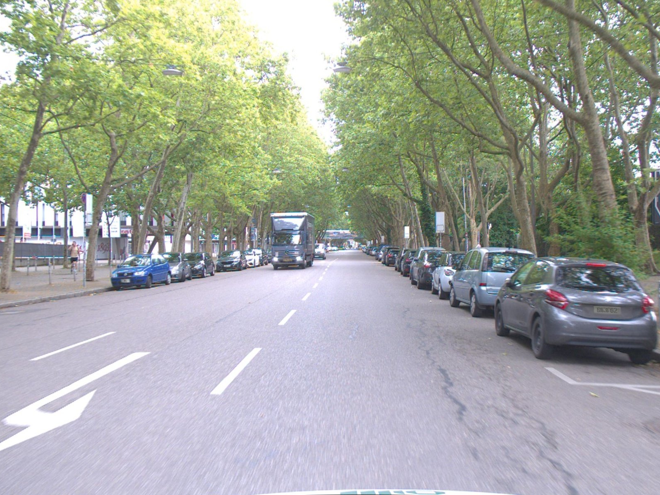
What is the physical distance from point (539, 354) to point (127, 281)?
21.8 metres

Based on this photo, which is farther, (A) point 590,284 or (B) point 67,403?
(A) point 590,284

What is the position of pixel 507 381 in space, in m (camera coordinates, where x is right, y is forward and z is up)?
(2.09, 7.75, -1.50)

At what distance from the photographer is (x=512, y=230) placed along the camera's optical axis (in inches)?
2899

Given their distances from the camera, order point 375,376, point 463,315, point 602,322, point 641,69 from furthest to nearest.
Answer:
point 463,315 → point 641,69 → point 602,322 → point 375,376

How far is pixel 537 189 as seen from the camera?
46213 mm

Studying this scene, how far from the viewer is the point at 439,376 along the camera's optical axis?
7879 mm

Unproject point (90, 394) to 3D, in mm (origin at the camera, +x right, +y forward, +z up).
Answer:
(-2459, 6962, -1434)

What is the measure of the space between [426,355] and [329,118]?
147 ft

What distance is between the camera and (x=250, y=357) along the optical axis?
29.7ft

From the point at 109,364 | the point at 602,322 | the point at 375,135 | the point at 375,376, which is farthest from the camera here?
the point at 375,135

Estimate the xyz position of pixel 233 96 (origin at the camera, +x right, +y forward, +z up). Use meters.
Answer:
(-4.81, 33.56, 7.23)

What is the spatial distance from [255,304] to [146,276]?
11737mm

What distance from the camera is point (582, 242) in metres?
15.0

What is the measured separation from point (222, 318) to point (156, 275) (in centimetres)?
1599

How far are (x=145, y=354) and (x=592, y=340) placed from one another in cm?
627

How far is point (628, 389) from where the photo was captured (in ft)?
24.8

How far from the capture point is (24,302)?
2140 cm

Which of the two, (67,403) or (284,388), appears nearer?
(67,403)

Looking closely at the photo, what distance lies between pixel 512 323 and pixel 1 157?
29197mm

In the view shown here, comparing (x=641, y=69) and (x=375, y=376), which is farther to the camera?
(x=641, y=69)

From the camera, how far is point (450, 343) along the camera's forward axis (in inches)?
427

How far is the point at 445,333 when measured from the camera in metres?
12.1
